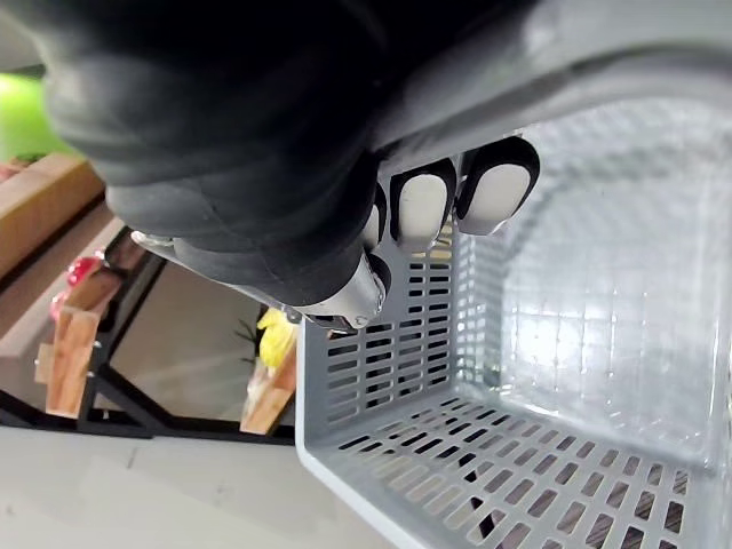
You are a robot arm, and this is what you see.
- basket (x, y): (549,342)
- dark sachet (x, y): Not found.
